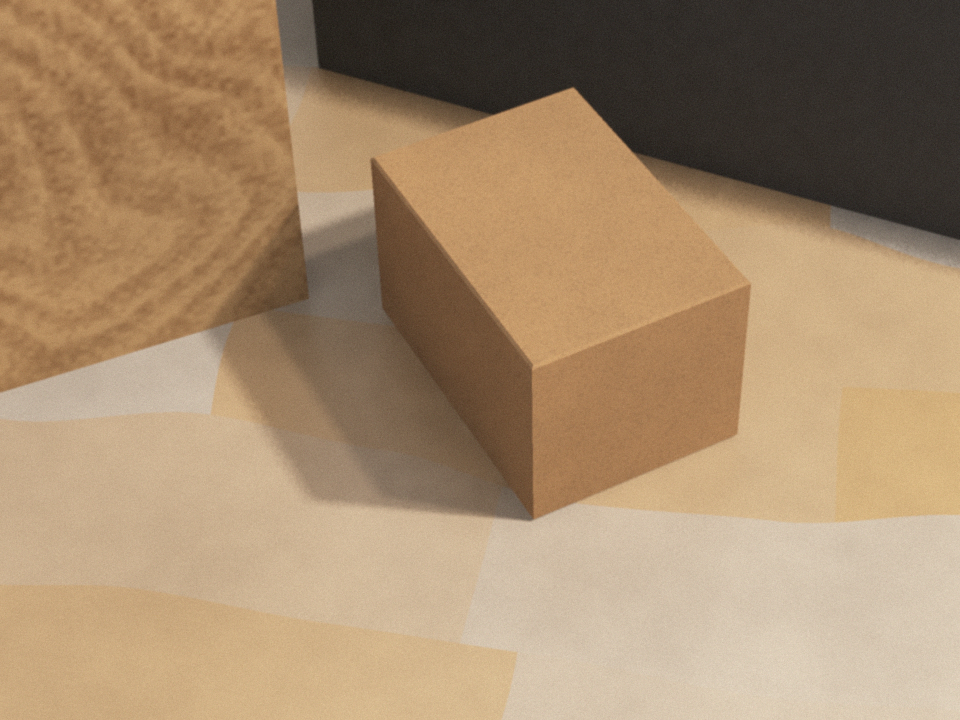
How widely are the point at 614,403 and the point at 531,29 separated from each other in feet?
0.511

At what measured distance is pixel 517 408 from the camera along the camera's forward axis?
0.541m

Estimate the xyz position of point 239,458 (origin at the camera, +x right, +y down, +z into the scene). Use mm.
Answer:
(-66, 27, 580)

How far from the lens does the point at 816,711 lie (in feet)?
1.697

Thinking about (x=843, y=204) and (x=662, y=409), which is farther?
(x=843, y=204)

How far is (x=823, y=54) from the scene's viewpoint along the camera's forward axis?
61.1cm

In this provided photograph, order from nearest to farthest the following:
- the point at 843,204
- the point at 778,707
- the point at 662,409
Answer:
the point at 778,707 → the point at 662,409 → the point at 843,204

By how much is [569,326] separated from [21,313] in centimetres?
15.8

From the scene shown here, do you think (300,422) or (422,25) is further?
(422,25)

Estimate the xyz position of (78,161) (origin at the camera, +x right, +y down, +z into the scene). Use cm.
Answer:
(-10.6, -5.2, 55.7)

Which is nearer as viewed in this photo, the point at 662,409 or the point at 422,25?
the point at 662,409

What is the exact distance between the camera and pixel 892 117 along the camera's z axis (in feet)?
2.019

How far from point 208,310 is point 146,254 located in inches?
1.23

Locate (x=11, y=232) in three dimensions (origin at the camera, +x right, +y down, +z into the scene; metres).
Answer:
(-0.125, -0.034, 0.564)

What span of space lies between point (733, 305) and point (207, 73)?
0.150 metres

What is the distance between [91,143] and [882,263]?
235mm

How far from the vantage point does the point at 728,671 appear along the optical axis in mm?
526

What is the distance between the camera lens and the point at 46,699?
1.723 ft

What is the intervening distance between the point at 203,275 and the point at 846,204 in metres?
0.196

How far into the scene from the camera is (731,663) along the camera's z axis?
0.528 meters

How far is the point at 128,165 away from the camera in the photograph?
56.5 centimetres

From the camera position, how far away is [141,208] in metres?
0.576

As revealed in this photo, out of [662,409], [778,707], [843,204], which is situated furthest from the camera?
[843,204]
